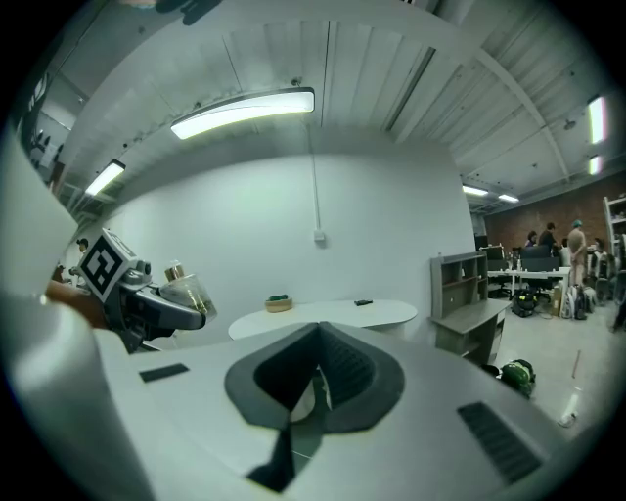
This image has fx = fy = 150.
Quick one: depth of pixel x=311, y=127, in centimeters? 141 cm
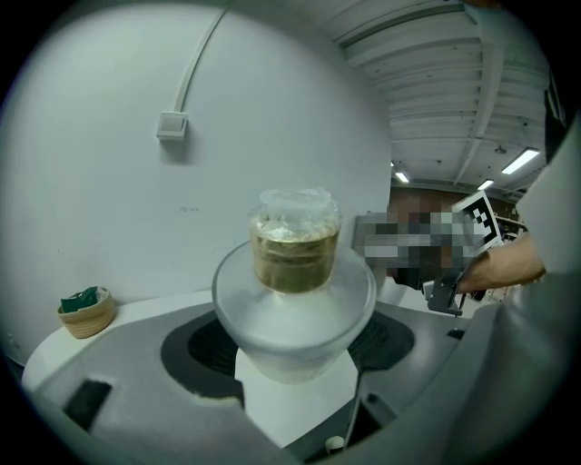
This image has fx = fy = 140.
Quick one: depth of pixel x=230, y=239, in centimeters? 51 cm
